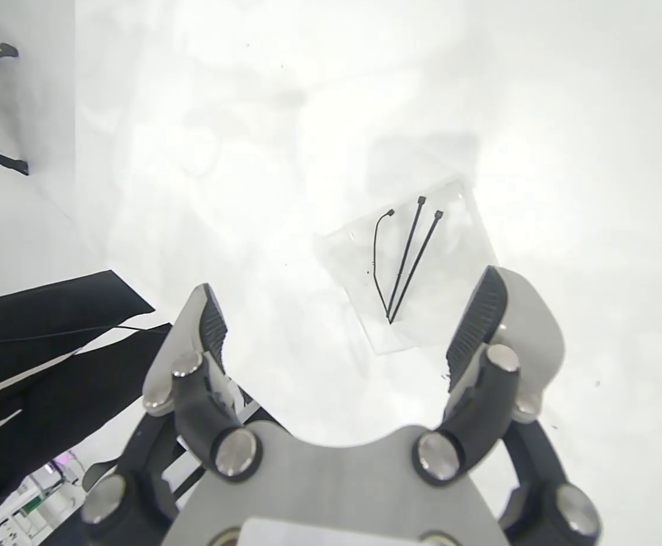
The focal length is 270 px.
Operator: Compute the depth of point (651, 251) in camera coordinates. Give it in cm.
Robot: 13.6 cm
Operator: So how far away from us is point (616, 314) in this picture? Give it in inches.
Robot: 6.0 in
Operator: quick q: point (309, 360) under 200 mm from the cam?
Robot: no
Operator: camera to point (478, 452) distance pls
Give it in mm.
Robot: 62 mm
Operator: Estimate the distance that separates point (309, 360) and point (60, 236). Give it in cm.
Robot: 233.4 cm
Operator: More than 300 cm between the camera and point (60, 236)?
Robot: no
